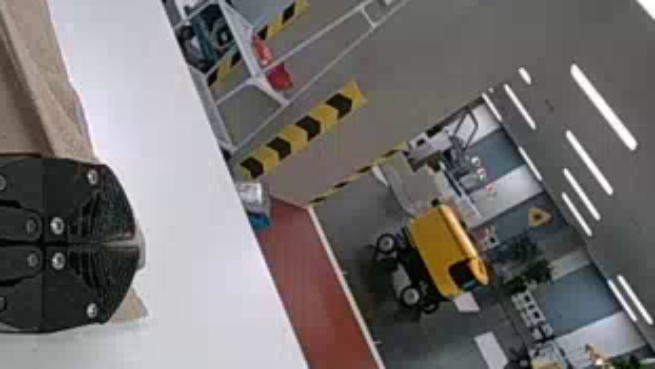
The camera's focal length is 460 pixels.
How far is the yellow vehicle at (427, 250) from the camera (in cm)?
397.4
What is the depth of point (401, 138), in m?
2.732
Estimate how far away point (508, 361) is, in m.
7.507
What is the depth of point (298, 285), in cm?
250.8
